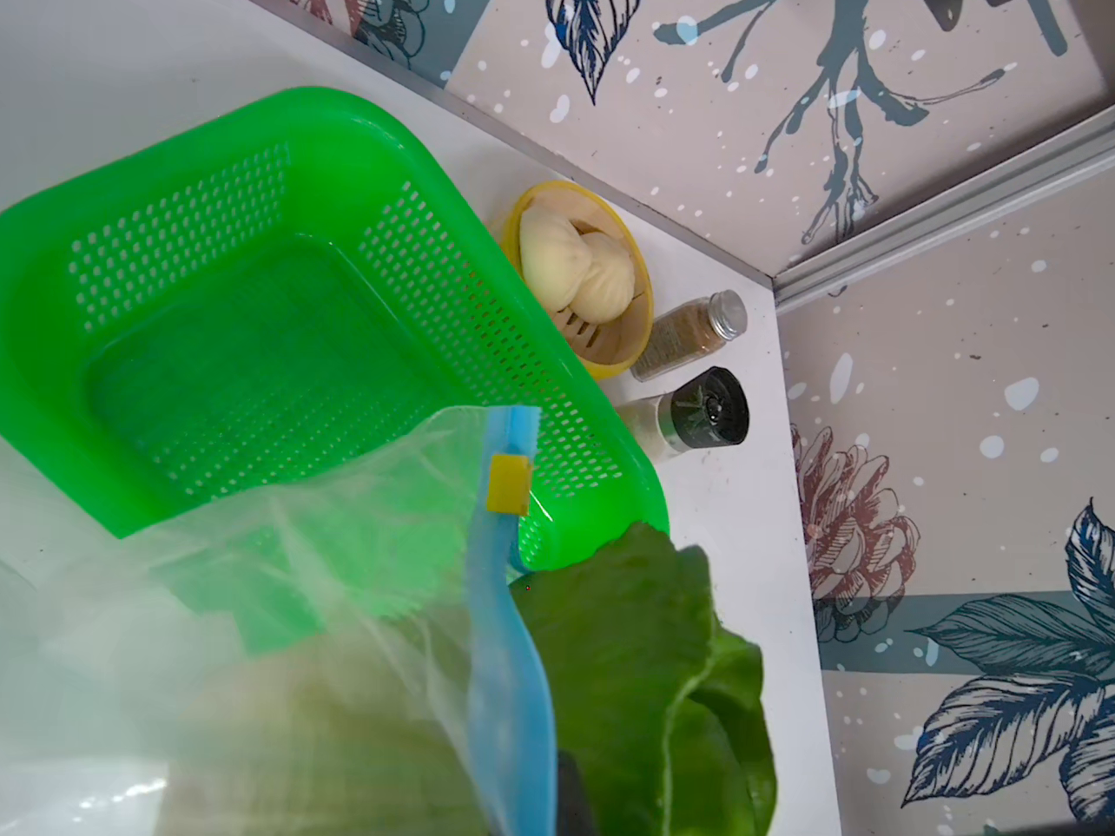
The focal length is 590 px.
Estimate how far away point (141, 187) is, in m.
0.269
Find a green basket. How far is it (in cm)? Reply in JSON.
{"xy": [221, 312], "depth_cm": 36.8}
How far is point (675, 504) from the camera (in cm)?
60.5
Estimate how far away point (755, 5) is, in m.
0.522
